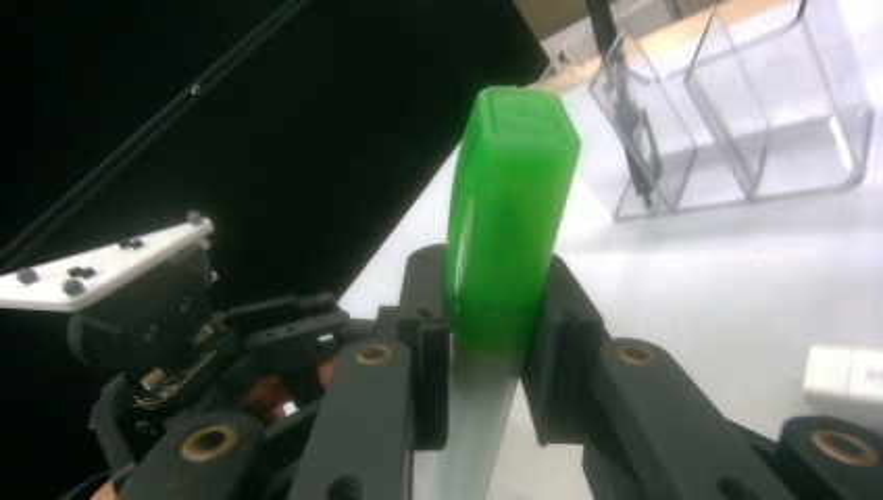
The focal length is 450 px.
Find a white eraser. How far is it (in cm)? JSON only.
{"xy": [844, 369], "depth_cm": 14.2}
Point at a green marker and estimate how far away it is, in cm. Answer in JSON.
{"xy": [519, 151], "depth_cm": 6.9}
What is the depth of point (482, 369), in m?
0.090
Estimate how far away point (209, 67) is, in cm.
117.3
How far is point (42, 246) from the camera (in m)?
1.001
